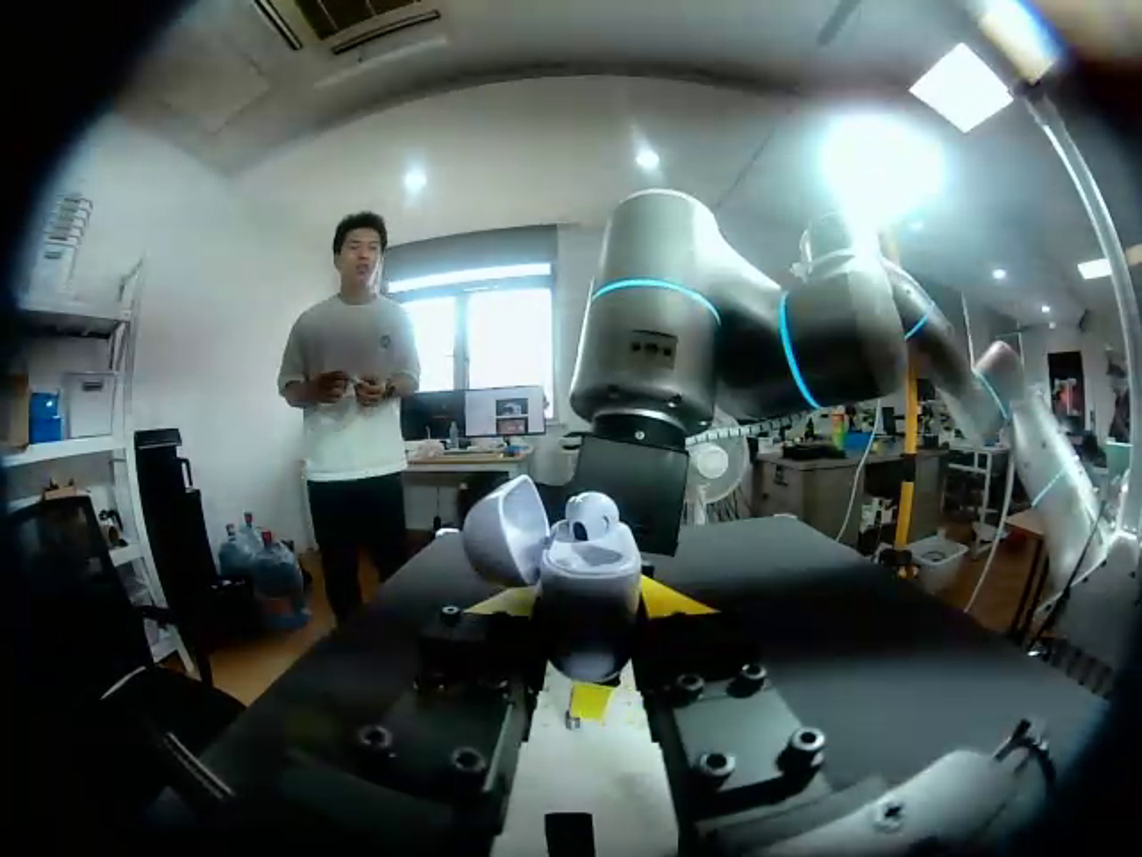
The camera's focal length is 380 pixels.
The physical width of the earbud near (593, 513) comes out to 1.4 centimeters.
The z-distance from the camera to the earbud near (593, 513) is 10.0 centimeters.
